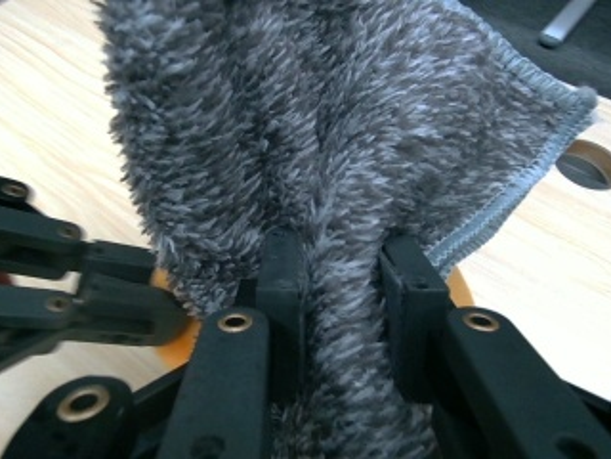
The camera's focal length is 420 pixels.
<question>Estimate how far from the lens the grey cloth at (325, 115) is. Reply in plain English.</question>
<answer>The grey cloth at (325, 115) has a depth from the camera of 9.7 centimetres.</answer>
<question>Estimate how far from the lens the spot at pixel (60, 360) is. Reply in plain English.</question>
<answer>The spot at pixel (60, 360) has a depth from the camera of 22.8 centimetres.</answer>
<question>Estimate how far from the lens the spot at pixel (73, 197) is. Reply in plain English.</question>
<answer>The spot at pixel (73, 197) has a depth from the camera of 28.7 centimetres.</answer>
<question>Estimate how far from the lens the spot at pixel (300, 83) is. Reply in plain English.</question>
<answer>The spot at pixel (300, 83) has a depth from the camera of 9.2 centimetres.</answer>
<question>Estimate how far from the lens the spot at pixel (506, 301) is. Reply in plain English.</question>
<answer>The spot at pixel (506, 301) has a depth from the camera of 25.0 centimetres.</answer>
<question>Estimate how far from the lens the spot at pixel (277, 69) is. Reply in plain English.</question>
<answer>The spot at pixel (277, 69) has a depth from the camera of 8.9 centimetres.</answer>
